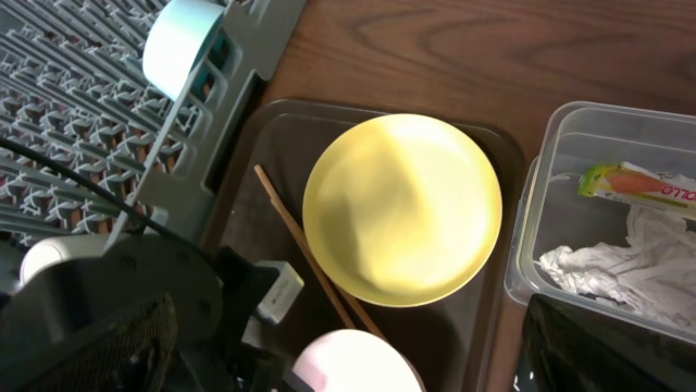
> How far does the chopsticks at (310, 261) lie from the point of view of this shot, in cm? A rough figure will do.
36
> Say which is more distant from the camera: the point at (66, 124) or the plate at (402, 207).
point at (66, 124)
> Depth of the green-yellow wrapper at (642, 188) from the viewer, in cm? A rough figure will do.
28
> please estimate depth for the point at (572, 235)
Answer in cm. A rough figure will do.
30
> Along the viewing direction, how far away is the point at (462, 323), in cm? A rough figure will do.
31
> Could you check which is nearer to the camera, the point at (227, 44) or the point at (129, 332)?
point at (129, 332)
> Kindly provide the distance between the green-yellow wrapper at (642, 188) and the point at (227, 44). Answer in cm. A rough figure will do.
40
